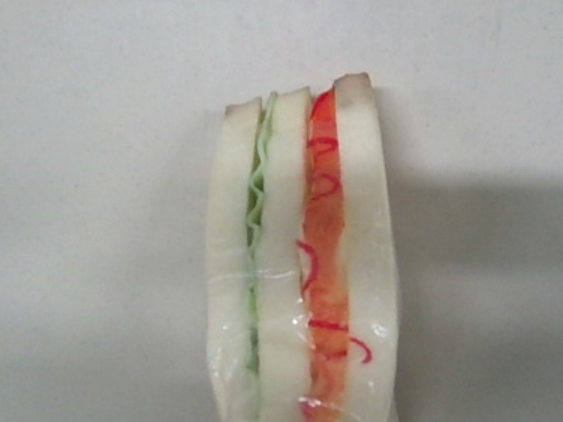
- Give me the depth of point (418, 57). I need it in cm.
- Point (418, 57) lies at roughly 18.8cm from the camera.
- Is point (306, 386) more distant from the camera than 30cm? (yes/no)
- No
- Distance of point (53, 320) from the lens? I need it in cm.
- The camera sees point (53, 320) at a depth of 22.8cm.
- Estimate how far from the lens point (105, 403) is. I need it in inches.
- From where the picture was taken, point (105, 403) is about 9.2in away.
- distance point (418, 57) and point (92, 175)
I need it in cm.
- From point (418, 57) to point (92, 175) it is 11.9cm.
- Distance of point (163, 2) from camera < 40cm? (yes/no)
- Yes
